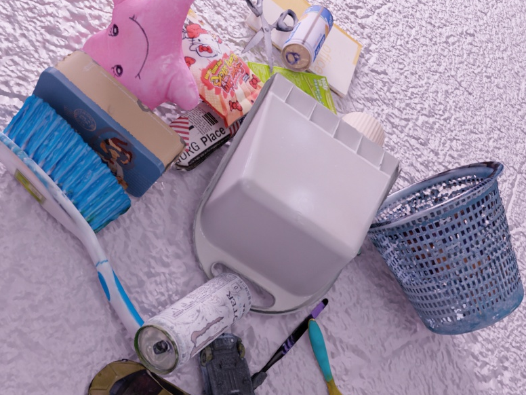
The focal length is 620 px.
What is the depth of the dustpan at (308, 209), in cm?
80.3
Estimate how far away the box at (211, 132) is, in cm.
83.0
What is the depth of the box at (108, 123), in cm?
71.8
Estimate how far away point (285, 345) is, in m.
0.779
